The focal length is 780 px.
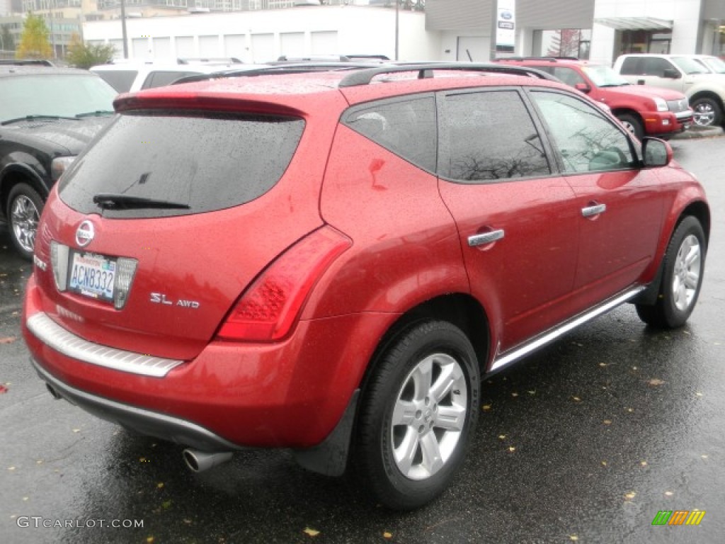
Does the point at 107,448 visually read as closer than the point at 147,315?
No

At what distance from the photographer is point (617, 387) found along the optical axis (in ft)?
14.7

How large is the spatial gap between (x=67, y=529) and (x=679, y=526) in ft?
8.07

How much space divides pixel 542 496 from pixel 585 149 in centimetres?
204

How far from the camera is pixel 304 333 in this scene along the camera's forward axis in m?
2.68

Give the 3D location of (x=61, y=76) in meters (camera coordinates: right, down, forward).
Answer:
(-3.48, -2.26, 9.00)

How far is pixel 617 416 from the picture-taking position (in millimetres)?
4109

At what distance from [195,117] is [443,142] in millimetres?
1075

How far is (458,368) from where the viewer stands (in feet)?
11.0

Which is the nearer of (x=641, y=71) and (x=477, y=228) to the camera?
(x=477, y=228)

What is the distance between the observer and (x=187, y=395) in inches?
107

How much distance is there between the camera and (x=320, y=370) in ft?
9.00

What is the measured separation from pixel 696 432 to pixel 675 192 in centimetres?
176

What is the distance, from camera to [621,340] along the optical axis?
17.3ft

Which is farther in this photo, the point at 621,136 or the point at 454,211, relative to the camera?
the point at 621,136

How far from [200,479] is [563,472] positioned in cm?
165

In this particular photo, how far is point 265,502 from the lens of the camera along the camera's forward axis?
131 inches

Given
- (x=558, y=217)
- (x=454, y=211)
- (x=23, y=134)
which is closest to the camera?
(x=454, y=211)

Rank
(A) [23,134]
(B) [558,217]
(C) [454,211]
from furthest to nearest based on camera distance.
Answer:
(A) [23,134]
(B) [558,217]
(C) [454,211]

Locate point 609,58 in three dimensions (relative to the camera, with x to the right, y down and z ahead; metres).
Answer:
(13.88, -12.00, 43.88)

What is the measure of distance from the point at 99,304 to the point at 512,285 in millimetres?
1832

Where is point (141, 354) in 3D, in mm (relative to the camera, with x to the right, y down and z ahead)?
(-821, 306, 2895)

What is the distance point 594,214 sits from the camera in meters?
4.20
